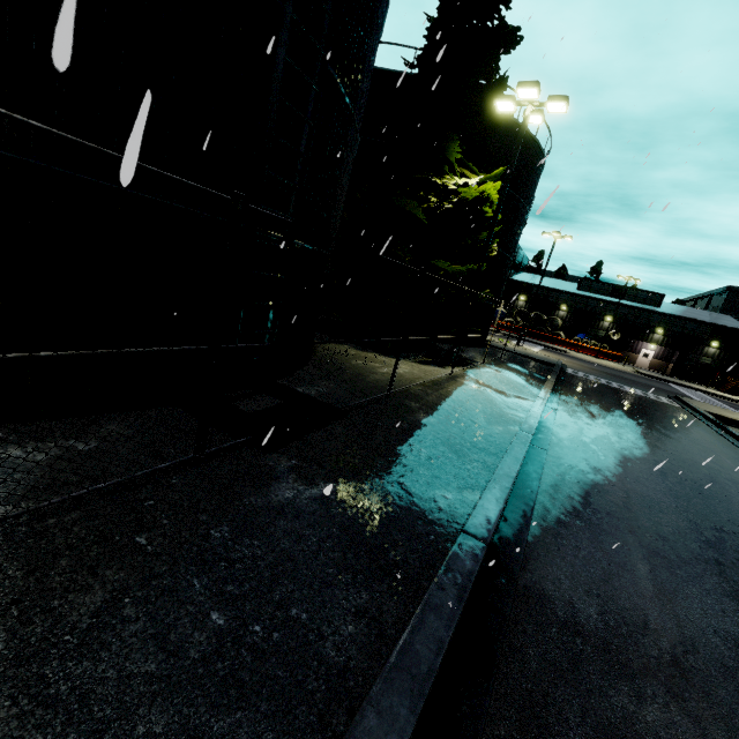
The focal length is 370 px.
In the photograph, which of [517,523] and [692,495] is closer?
[517,523]

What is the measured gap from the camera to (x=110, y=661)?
2.50m

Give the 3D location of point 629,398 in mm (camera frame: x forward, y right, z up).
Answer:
(20172, 14215, -1607)

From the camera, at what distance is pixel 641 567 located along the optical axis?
16.4ft

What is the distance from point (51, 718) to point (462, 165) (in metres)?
18.5

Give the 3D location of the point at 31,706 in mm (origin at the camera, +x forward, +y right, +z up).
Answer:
(2143, -1958, -1952)

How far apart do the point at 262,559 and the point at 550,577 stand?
10.8ft

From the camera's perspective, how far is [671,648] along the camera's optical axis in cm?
376

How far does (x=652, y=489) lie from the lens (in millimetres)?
7953

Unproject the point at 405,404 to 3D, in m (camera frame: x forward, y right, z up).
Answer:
(8.96, 0.88, -0.85)

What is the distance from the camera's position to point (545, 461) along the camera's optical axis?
779 cm

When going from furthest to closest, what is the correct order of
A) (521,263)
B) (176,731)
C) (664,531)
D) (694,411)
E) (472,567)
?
(521,263) → (694,411) → (664,531) → (472,567) → (176,731)

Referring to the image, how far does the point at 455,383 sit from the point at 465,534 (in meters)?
8.46

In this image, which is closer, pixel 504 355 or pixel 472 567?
pixel 472 567

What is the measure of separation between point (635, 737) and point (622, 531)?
3607 mm

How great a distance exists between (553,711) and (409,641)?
126cm

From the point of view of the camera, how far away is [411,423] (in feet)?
26.5

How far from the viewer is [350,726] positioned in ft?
7.13

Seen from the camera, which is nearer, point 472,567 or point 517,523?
point 472,567

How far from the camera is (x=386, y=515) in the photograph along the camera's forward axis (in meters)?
4.89

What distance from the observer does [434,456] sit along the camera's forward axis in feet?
23.1

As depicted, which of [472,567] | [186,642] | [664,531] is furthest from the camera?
[664,531]

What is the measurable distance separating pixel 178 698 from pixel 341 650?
1.23 m
